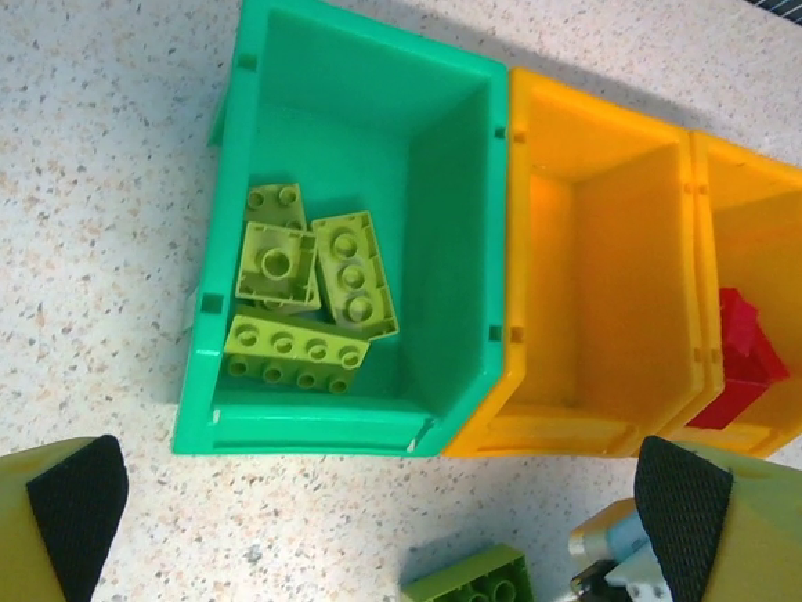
What's the image-vertical offset of the lime lego at column 469, row 577 from the gripper's line in the wrist camera? Use metres. Reply in plain English.
Go 0.18 meters down.

Fingers closer to the red lego at column 740, row 356 or the green bin at column 462, row 230? Reply in plain English.
The nearer one: the green bin.

Left or right of the claw is the lime lego at column 469, row 577? Reply in plain English.
Right, that's it.

